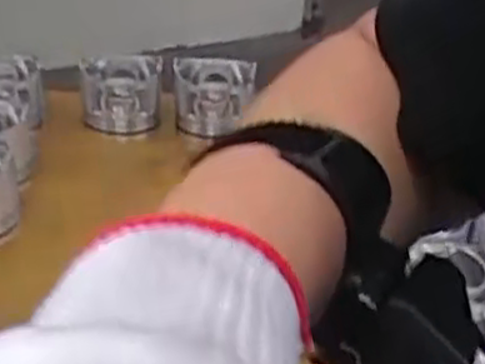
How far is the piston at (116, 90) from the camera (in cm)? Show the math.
Edges: (81, 94), (161, 94)
Real size ≈ 11.4 cm
Apparent size = 161 - 81 = 80 px
Focal length ≈ 890 px
Distance from the camera = focal length · real size / apparent size = 890 · 11.4 / 80 = 126.8 cm
